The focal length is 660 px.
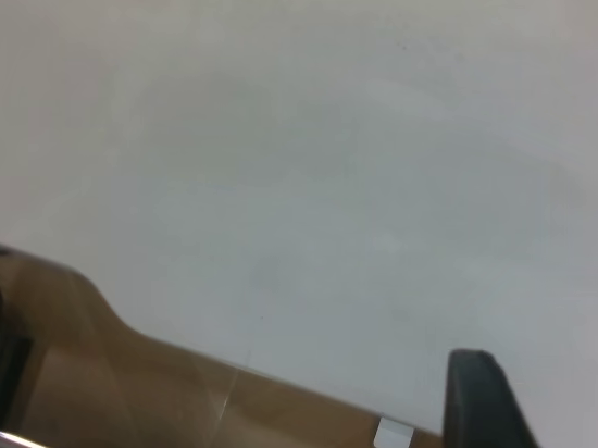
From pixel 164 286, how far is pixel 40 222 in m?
0.091

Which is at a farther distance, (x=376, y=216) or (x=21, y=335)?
(x=21, y=335)

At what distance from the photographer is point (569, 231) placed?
1.397 ft

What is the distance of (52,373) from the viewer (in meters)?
1.285

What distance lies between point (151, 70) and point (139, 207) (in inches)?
3.92

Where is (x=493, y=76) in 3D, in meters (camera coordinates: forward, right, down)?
(0.459, 0.133, -0.101)

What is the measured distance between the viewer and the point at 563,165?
0.439 metres

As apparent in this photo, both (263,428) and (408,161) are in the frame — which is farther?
(263,428)

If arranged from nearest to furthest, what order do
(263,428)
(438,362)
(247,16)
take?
(438,362) → (247,16) → (263,428)

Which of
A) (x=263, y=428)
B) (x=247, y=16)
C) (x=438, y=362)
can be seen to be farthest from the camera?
(x=263, y=428)

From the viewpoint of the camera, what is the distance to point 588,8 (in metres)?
0.476

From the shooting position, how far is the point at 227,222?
16.76 inches

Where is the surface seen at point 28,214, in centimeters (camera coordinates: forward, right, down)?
(42.7, -17.3, -0.6)

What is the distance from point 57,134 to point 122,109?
46 mm

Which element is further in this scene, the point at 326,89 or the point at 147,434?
the point at 147,434

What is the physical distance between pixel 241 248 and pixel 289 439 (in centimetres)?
90.3

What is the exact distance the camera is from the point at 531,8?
1.561 ft

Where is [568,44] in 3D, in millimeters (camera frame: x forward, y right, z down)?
(467, 188, -126)

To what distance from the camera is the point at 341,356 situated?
400 millimetres

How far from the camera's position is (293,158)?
440 mm

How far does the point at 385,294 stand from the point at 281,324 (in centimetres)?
6.8

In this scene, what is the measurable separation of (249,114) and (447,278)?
170 mm

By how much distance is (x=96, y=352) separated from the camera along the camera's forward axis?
1.291 metres
